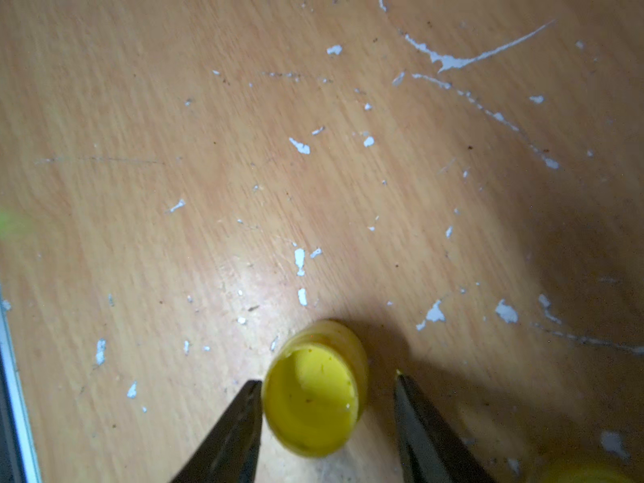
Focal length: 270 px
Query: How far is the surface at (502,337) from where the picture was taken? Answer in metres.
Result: 0.101 metres
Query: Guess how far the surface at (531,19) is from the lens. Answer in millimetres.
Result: 111 millimetres
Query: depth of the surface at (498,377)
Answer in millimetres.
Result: 100 millimetres
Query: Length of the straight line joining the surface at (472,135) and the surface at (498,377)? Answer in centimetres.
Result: 8.8 centimetres
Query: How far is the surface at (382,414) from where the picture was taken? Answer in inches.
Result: 4.2 inches
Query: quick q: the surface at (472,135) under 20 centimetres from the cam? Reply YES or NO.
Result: YES
